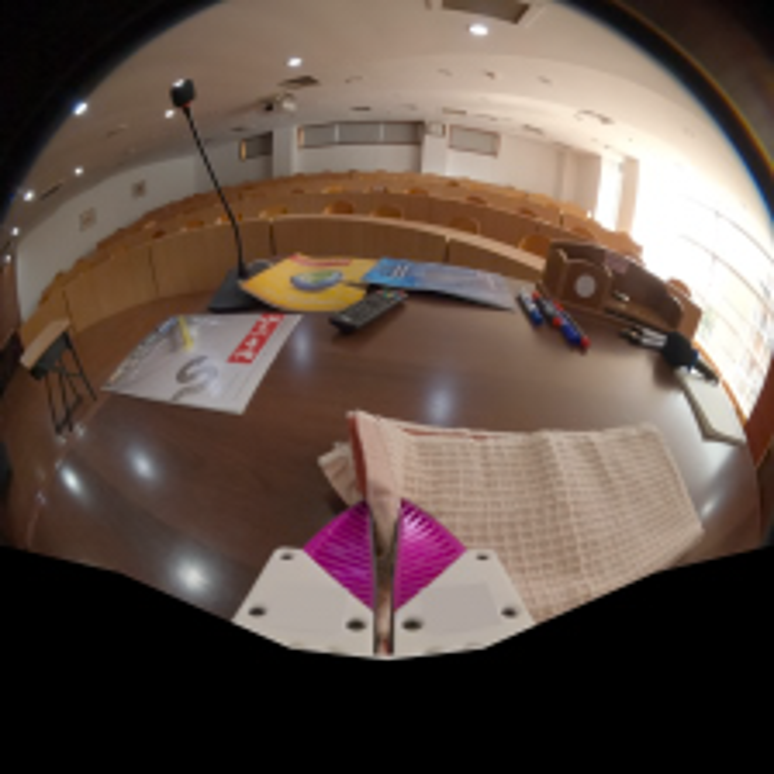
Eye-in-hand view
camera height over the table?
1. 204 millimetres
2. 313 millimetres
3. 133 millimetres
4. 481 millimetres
1
